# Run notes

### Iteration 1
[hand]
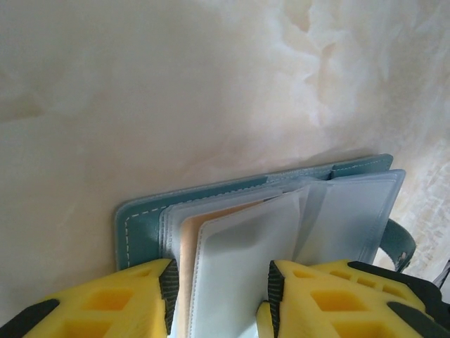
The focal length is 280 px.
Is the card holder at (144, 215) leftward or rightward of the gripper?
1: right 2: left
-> 2

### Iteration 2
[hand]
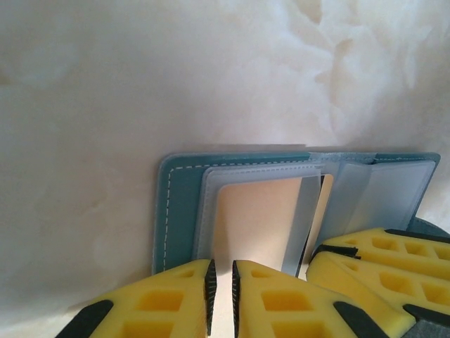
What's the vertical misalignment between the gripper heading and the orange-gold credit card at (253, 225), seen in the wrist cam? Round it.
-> up 1 centimetre

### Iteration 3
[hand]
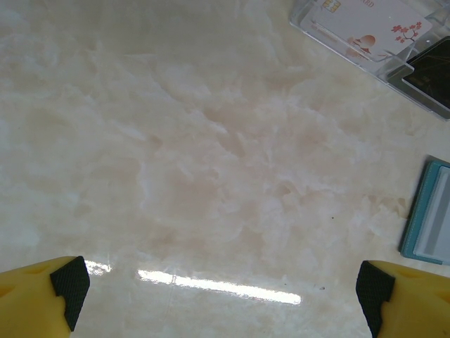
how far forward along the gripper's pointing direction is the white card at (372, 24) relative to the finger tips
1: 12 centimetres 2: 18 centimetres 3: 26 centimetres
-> 2
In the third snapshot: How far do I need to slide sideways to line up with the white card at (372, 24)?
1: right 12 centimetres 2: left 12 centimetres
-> 1
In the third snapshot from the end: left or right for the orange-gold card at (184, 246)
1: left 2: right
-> 1
